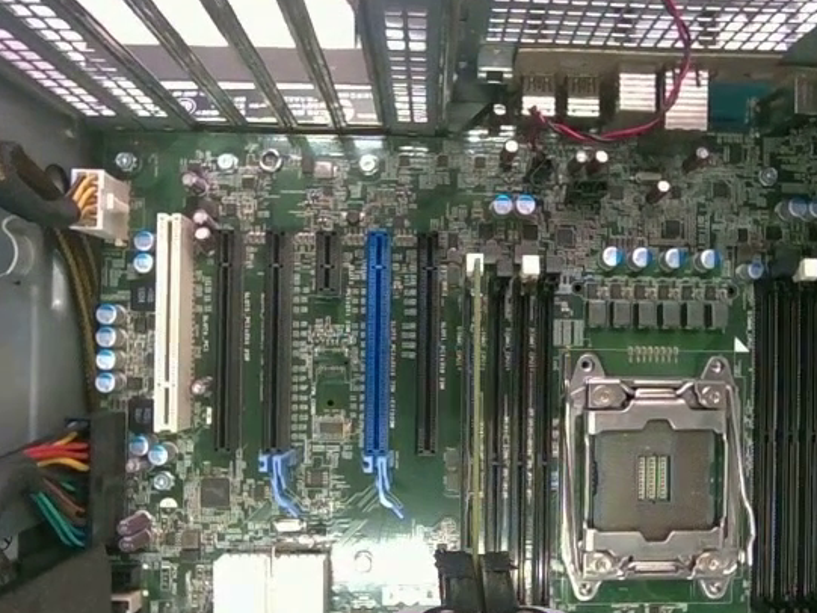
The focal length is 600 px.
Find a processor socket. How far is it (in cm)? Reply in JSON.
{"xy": [656, 508], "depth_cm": 25.3}
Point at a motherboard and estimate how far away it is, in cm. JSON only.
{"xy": [388, 351], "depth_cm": 25.1}
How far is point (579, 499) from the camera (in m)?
0.253
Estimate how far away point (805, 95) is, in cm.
23.4
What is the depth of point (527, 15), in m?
0.200
